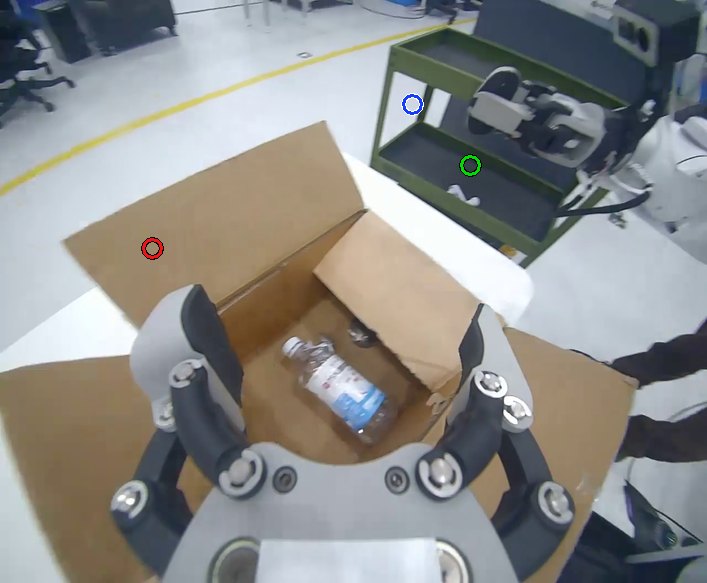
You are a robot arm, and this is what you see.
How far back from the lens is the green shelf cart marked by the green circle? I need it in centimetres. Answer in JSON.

{"estimate_cm": 101.6}

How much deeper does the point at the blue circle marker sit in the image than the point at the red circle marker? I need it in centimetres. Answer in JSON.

{"estimate_cm": 190.6}

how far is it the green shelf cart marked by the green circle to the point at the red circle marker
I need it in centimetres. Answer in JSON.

{"estimate_cm": 112.4}

